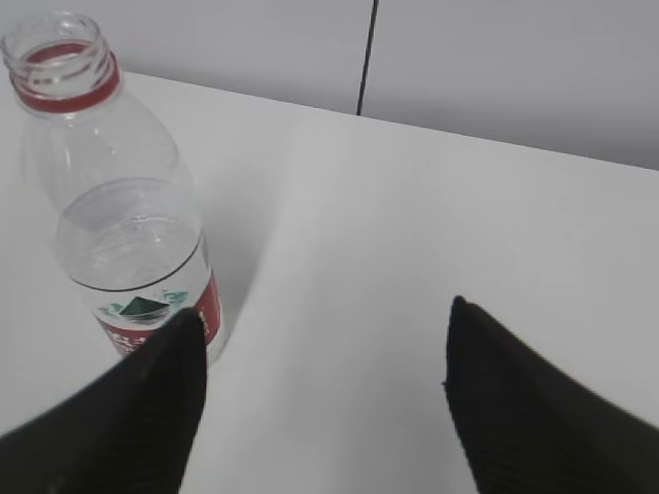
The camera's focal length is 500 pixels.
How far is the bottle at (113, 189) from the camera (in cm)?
19.2
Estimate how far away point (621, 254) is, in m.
0.401
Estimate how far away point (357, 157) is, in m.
0.449
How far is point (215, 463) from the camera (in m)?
0.294
